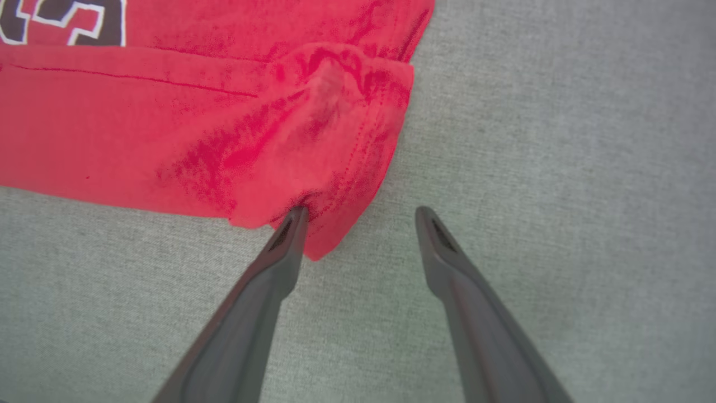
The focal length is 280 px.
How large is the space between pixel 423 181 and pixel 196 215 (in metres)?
0.108

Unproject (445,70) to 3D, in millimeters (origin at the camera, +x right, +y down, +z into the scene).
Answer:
(42, -61, 128)

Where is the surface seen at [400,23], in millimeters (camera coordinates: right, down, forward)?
(20, -79, 121)

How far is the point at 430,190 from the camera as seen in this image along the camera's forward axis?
129 mm

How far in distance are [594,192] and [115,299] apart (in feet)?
0.812

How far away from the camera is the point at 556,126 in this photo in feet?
0.422

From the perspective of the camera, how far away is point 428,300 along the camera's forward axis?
0.133m

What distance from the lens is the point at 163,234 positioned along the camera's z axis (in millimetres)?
133

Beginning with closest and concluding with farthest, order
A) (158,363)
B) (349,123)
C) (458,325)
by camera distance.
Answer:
(458,325)
(349,123)
(158,363)

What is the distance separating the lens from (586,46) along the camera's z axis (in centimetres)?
12.9

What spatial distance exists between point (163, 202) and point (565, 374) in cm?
21.7

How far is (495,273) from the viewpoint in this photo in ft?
0.432

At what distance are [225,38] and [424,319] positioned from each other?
163mm

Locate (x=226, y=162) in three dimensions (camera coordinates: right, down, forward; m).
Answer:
(-0.059, -0.017, 0.124)

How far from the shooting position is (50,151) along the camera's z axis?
0.125m

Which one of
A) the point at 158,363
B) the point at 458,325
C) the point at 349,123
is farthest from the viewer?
the point at 158,363

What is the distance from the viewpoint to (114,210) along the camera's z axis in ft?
0.435

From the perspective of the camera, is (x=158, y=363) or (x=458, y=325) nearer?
(x=458, y=325)

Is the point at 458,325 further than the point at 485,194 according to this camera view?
No

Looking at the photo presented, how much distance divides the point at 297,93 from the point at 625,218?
0.169m

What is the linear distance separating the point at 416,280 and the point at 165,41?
0.534 feet

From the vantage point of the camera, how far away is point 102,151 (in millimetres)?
123
